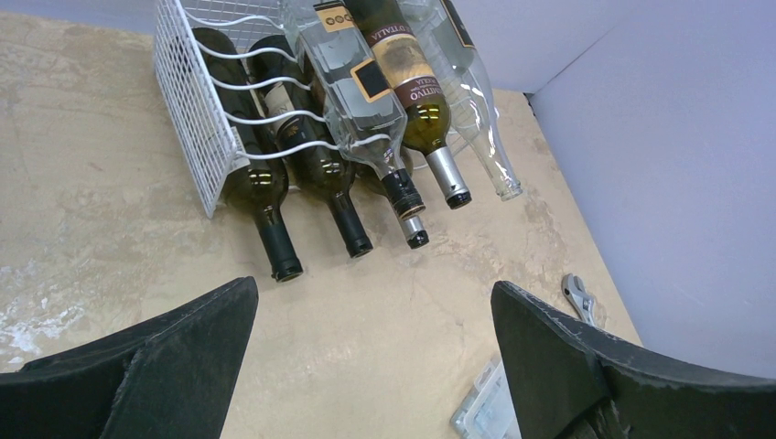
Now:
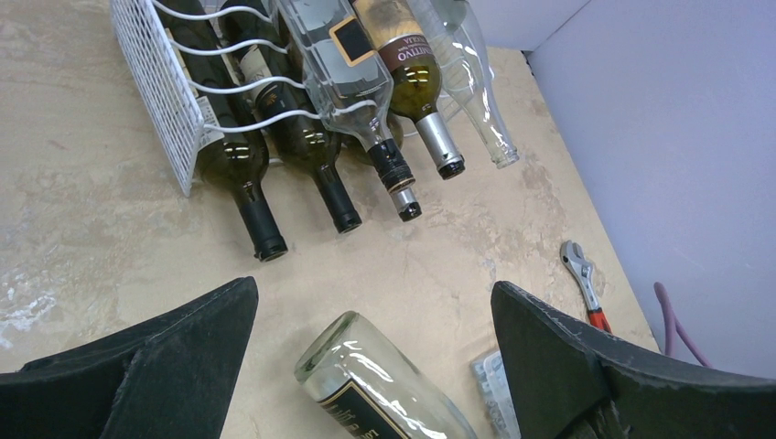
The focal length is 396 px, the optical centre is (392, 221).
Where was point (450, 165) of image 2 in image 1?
[458, 196]
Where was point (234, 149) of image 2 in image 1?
[258, 175]
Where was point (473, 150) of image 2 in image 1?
[478, 184]
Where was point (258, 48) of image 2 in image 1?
[283, 84]
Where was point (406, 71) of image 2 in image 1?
[418, 109]
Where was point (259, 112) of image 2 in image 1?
[280, 143]
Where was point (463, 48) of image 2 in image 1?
[470, 89]
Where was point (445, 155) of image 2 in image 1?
[452, 187]
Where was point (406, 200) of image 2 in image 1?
[415, 228]
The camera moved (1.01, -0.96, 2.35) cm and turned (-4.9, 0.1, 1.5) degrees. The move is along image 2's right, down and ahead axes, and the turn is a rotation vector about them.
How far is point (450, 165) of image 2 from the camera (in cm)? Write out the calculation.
In image 1: (458, 196)
Lens distortion: small
With the camera's turn undone = (458, 196) rotated by (4.9, -0.1, -1.5) degrees = (457, 160)
Parallax in x = 457 - 450 = 7 px, too small to triangulate
Depth by eye ≈ 41.1 cm
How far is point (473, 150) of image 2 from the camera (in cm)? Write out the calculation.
In image 1: (478, 184)
Lens distortion: small
With the camera's turn undone = (478, 184) rotated by (4.9, -0.1, -1.5) degrees = (477, 147)
Parallax in x = 477 - 473 = 4 px, too small to triangulate
Depth by eye ≈ 66.4 cm
